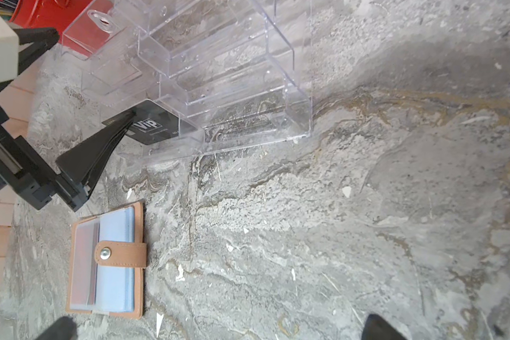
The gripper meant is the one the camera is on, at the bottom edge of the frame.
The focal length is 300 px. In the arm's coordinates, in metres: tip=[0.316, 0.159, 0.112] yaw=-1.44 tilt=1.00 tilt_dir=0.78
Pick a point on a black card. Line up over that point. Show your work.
Black card: at (154, 126)
Going straight down, the gripper lands at: (348, 300)
Gap right in the image ≈ -0.160 m
Gap up in the image ≈ 0.134 m
Image right, in the arm's axes = (cos(yaw), sin(yaw)) = (cos(-1.44), sin(-1.44)) = (0.130, -0.991)
Image up, in the arm's axes = (-sin(yaw), cos(yaw)) = (0.991, 0.130)
Move = gap right * image right + gap up * image up = -0.160 * (0.130, -0.991) + 0.134 * (0.991, 0.130) = (0.112, 0.176) m
Target = tip + move = (0.316, 0.159) + (0.112, 0.176) = (0.428, 0.335) m
Length of the move = sqrt(0.112^2 + 0.176^2) = 0.209 m
Lined up already (within 0.02 m)? 0.209 >= 0.02, so no
